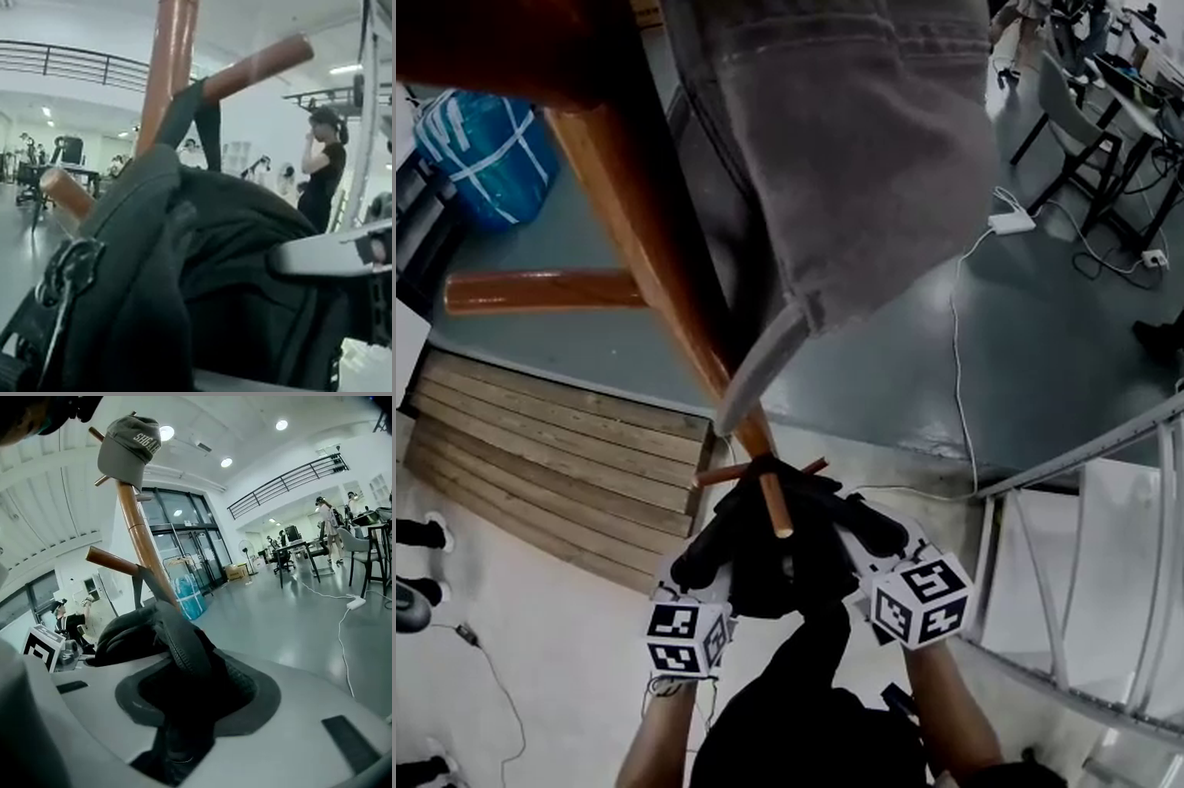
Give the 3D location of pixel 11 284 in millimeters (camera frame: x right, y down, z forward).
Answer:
(-1098, 531, 1113)

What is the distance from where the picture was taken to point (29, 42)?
4.30 meters

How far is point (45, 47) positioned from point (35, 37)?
1.071ft

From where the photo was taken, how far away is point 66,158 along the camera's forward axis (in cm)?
366.0

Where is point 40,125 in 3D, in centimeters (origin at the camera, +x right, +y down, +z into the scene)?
(-368.5, -196.2, 521.2)

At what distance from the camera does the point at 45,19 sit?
4.37 m

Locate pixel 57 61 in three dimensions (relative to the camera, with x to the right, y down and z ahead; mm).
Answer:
(-2860, -3280, 4733)

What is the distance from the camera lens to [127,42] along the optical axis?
5.33m

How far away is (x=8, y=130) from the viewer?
4851 millimetres

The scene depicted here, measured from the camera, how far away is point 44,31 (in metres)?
4.41

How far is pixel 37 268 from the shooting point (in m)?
1.41

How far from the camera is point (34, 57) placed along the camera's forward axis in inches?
175.50

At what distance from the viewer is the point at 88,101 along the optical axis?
5.17 metres
